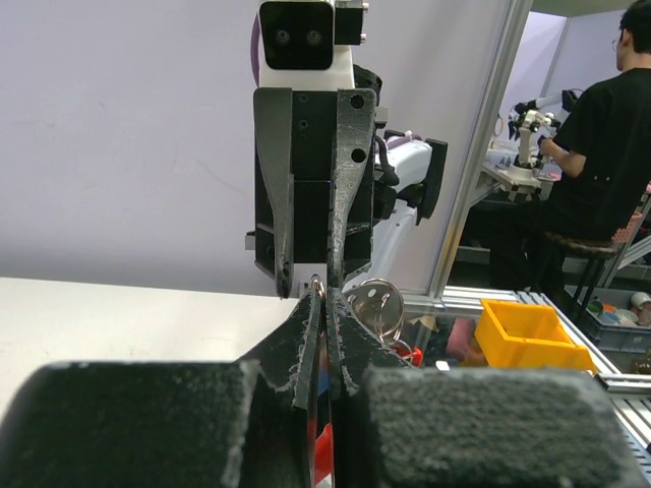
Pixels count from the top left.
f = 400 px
[request] Camera distance of pixel x=238, y=105 in centimetres? Number only.
[reply] 67.3
[request] Under 100 centimetres from the camera, pixel x=625, y=140? True or false?
[reply] False.
[request] Order pixel x=37, y=71 and pixel x=292, y=267 by distance to the camera: which is closest?
[reply] pixel x=292, y=267
[request] What is the Euclidean distance between pixel x=625, y=140 and pixel x=155, y=298 in centimetres? Number only.
[reply] 167.1
[request] Depth estimate for pixel x=160, y=202, please. Measure in centimetres. Number only.
[reply] 74.6
[request] Could you work out the distance between pixel x=160, y=202 and pixel x=292, y=267 in centimetres? Number only.
[reply] 64.3
[request] How far is pixel x=238, y=105 located from pixel x=37, y=71 in centimetres? Number only.
[reply] 32.2
[request] Compute the depth of pixel x=165, y=253 in camera coordinates. Measure in centimetres. Number only.
[reply] 79.5
